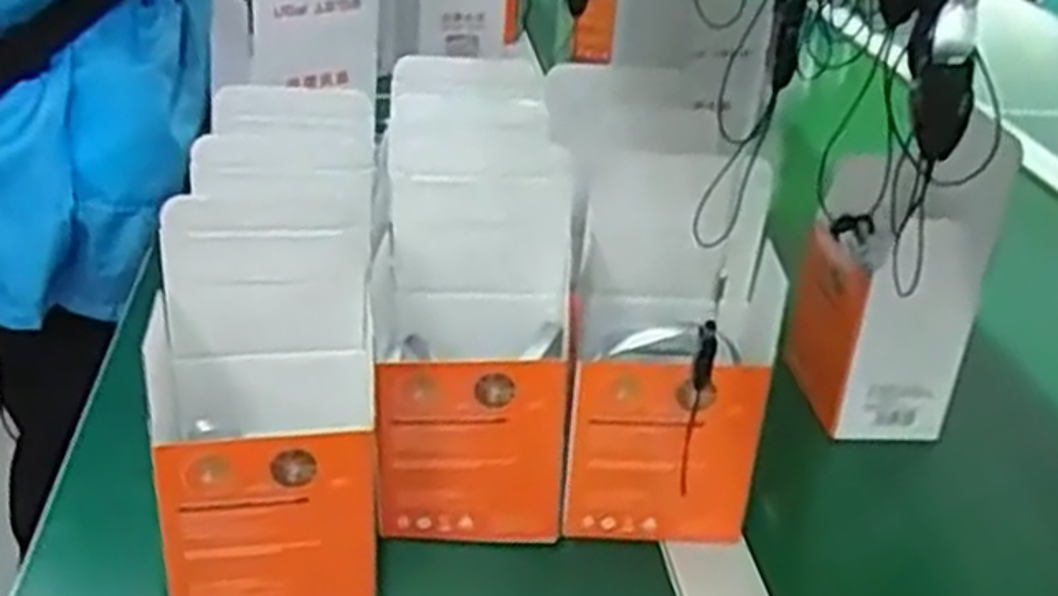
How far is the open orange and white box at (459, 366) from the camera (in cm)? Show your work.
Edge pixels: (393, 231), (393, 537)
True size ≈ 14.4 cm
Size in the image = 537 - 231 = 306 px
Focal length ≈ 1120 px
Depth = focal length × true size / size in the image = 1120 × 14.4 / 306 = 52.7 cm
